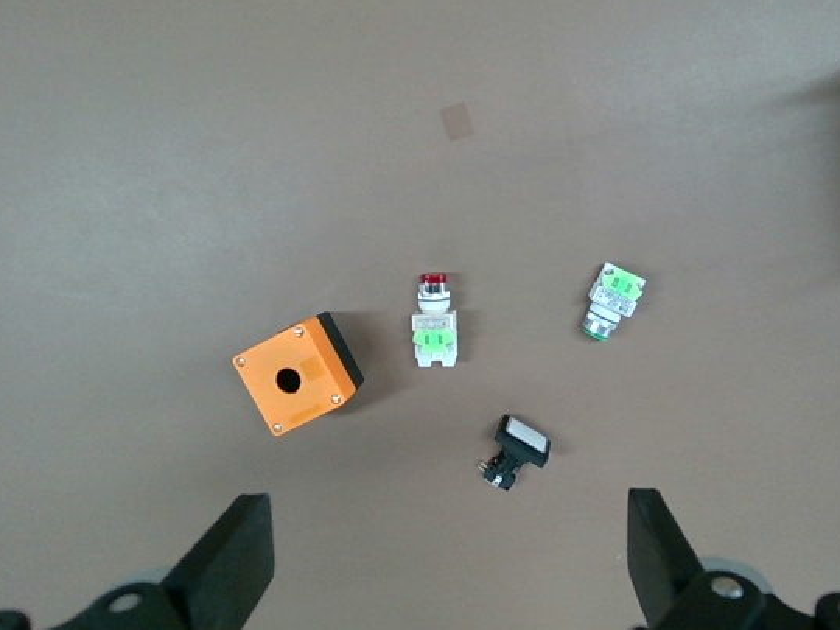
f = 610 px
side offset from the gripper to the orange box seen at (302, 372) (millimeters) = left by 148
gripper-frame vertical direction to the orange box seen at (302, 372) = down
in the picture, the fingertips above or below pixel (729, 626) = above
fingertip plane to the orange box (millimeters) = 335
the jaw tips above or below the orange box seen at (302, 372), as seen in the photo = below
